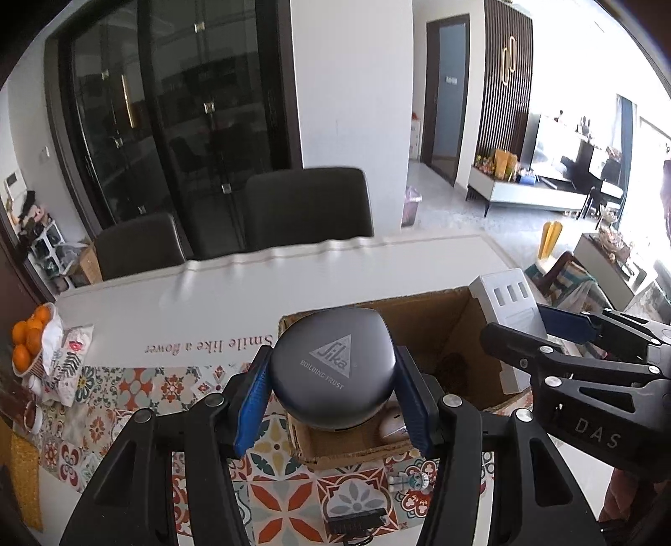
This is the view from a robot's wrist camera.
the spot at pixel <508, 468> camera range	4.9 centimetres
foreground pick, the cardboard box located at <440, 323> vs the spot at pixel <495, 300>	the spot at pixel <495, 300>
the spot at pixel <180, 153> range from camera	114.8 centimetres
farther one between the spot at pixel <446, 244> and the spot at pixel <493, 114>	the spot at pixel <493, 114>
